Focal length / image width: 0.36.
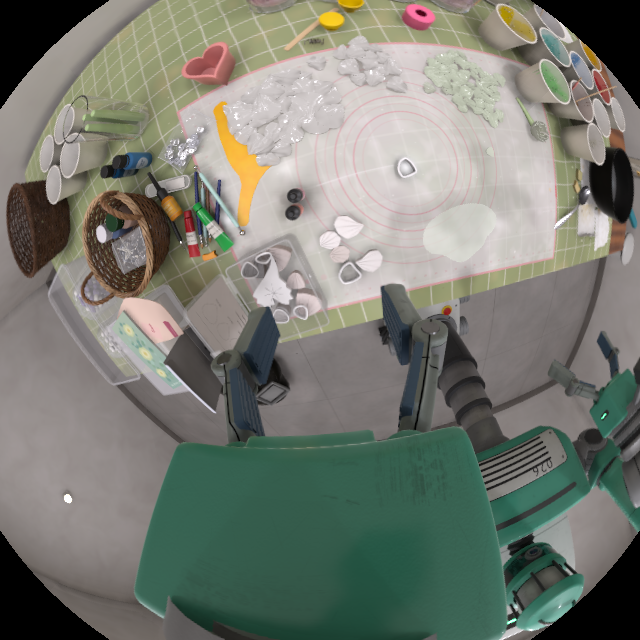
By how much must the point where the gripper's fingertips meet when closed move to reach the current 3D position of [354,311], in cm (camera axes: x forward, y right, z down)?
(27.7, 5.7, -1.5)

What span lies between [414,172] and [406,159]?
22 mm

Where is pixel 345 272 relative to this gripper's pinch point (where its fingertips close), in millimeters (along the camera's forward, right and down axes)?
(236, 37, -77)

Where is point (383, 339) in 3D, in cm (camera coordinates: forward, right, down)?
(125.3, 35.5, 10.9)

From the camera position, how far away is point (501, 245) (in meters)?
0.311

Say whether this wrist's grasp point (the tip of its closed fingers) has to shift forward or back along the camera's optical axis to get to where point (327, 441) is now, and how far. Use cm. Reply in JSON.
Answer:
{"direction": "back", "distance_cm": 8.0}

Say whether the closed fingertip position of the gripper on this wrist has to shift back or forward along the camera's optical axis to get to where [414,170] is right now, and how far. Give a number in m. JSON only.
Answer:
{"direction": "forward", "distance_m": 0.133}

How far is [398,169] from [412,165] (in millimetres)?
23

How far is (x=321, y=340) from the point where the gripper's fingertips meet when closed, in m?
1.286

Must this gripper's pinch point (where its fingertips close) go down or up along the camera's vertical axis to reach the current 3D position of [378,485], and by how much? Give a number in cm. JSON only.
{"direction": "down", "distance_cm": 2.8}

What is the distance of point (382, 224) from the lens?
1.037 ft

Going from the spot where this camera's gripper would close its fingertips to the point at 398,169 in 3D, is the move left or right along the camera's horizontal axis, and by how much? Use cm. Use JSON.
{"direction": "right", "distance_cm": 10.4}

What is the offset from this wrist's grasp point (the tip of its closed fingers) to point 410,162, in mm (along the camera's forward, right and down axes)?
(124, 122, -219)

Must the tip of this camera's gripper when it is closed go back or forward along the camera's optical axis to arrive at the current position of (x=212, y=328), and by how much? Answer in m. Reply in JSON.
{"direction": "forward", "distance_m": 0.131}

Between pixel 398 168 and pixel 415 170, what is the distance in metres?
0.026

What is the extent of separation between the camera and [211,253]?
341 millimetres

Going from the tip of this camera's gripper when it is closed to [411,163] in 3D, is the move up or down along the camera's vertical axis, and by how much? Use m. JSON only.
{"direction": "up", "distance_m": 0.218}

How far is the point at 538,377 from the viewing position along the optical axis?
5.381ft

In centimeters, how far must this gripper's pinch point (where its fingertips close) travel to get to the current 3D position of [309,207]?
24.4

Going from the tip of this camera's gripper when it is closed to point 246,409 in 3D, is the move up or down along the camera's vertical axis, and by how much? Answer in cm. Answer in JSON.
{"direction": "down", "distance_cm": 3.2}
